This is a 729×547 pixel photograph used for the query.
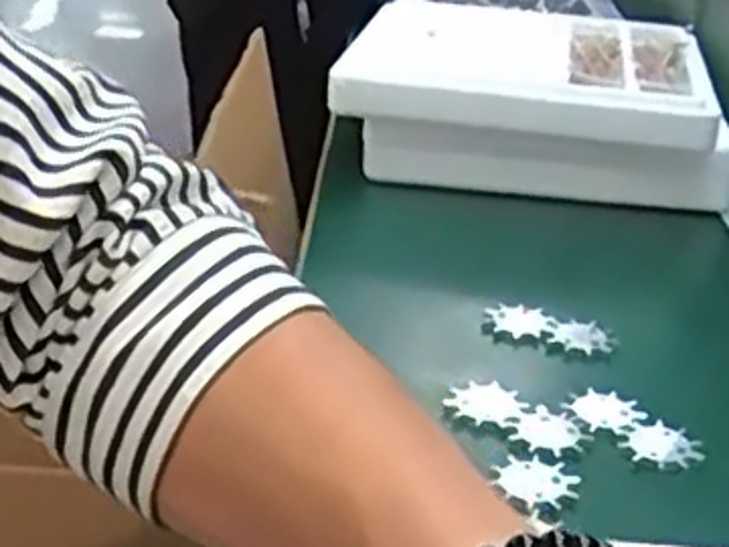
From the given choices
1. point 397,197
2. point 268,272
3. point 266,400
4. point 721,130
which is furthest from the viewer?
point 397,197

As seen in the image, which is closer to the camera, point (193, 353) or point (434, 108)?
point (193, 353)

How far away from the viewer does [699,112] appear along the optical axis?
31.62 inches

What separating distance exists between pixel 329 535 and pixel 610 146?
23.72 inches

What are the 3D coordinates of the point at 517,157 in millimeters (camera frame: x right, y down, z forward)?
(114, -87, 860)

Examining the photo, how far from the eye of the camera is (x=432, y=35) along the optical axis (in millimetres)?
1007

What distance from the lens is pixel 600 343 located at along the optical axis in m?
0.65

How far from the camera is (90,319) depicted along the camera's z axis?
343 millimetres

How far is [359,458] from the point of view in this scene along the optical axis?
11.48 inches

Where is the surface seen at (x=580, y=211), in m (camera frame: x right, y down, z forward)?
(0.164, -0.047, 0.880)

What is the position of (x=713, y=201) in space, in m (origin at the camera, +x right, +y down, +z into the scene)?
(0.253, -0.052, 0.831)

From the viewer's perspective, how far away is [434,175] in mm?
881

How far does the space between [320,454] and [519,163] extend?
59.5cm

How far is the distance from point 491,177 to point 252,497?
1.976 ft

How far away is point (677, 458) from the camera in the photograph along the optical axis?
0.55m

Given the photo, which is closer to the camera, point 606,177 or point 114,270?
point 114,270

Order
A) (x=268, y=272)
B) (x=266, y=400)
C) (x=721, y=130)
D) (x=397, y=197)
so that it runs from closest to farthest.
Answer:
(x=266, y=400)
(x=268, y=272)
(x=721, y=130)
(x=397, y=197)

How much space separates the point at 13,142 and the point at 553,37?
2.353 ft

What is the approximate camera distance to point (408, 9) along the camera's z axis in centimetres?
102.6

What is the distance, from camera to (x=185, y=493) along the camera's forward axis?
328mm

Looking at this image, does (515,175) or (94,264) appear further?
(515,175)

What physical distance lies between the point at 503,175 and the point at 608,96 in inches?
4.09

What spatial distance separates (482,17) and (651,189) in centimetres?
24.6
